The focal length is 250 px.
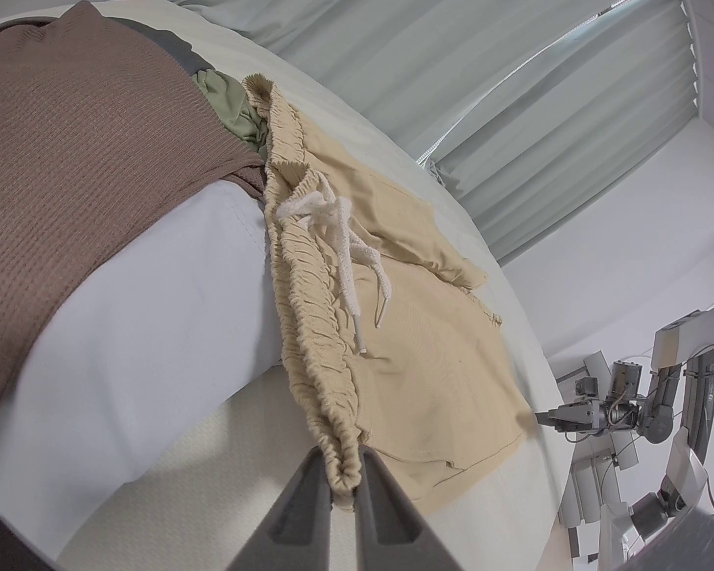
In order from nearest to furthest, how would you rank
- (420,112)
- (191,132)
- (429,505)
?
1. (191,132)
2. (429,505)
3. (420,112)

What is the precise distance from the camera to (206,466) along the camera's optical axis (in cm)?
7.0

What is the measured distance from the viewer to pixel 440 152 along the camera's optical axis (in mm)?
1303

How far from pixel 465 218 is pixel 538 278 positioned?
124.4cm

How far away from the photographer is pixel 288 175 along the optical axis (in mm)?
156

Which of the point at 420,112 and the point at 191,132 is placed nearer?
the point at 191,132

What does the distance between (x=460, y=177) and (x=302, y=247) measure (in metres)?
1.587

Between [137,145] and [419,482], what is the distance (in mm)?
225

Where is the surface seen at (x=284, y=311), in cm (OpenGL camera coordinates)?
(-3.2, -1.1, -10.9)

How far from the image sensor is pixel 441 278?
327 millimetres

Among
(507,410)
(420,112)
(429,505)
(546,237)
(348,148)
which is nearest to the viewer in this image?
(429,505)

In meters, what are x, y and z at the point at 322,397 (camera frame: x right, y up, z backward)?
(-0.012, -0.039, -0.082)

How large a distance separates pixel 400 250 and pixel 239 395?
0.196m

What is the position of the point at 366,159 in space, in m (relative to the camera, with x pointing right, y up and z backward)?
(0.020, 0.247, -0.478)

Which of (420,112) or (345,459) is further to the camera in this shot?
(420,112)

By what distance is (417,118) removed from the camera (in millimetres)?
1133

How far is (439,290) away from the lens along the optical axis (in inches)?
11.41

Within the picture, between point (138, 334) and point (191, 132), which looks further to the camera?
point (191, 132)

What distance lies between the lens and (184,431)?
68 mm

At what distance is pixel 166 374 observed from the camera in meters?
0.066

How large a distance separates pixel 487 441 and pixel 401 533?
21.7 centimetres

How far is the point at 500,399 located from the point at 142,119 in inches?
16.09

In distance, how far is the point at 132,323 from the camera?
6.0cm
